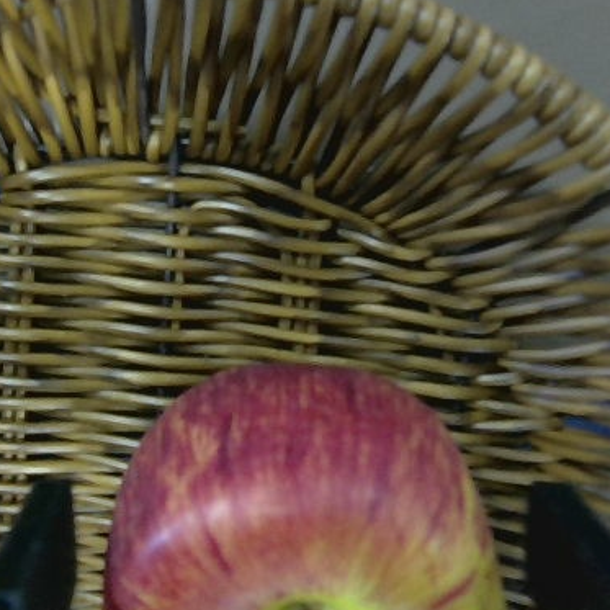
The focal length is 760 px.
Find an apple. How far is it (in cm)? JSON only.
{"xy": [300, 509], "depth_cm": 10.5}
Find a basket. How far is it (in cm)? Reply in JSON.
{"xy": [23, 188], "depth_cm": 16.1}
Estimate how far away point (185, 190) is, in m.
0.16
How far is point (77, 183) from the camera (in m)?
0.16
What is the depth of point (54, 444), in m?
0.17
